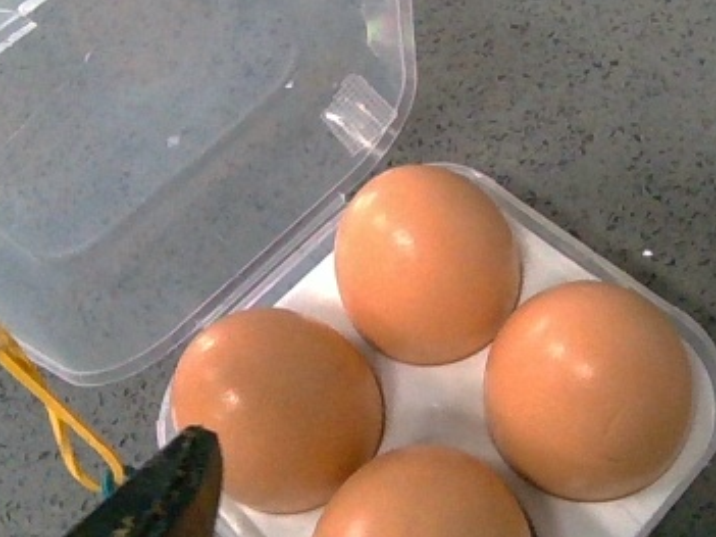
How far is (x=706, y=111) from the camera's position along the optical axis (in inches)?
9.34

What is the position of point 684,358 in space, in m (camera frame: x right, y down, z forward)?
(0.064, 0.018, 0.156)

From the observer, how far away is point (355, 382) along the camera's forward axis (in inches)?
6.72

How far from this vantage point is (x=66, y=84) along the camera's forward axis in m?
0.135

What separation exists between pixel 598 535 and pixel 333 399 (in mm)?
58

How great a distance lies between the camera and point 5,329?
0.461ft

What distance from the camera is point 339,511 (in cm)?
14.1

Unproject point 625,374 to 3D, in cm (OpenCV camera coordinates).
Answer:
(4.9, 2.0, 14.7)

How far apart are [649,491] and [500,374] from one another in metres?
0.037

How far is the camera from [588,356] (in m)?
0.148

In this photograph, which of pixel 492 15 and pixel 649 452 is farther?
pixel 492 15

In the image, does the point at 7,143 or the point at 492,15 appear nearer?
the point at 7,143

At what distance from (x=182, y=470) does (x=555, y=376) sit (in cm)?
8.2

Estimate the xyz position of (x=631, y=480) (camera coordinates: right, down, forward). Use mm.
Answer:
(51, 40, 149)

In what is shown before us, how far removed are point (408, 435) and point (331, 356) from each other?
26mm

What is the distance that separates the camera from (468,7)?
0.284 metres

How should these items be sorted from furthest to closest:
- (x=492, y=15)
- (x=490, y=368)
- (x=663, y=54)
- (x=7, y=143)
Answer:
(x=492, y=15)
(x=663, y=54)
(x=490, y=368)
(x=7, y=143)

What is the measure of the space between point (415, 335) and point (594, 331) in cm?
4.1

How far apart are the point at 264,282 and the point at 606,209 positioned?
0.100 m

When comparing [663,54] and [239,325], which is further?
[663,54]

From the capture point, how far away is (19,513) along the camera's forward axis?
222mm

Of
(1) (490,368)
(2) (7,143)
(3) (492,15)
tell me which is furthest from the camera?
(3) (492,15)

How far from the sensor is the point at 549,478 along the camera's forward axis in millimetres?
154
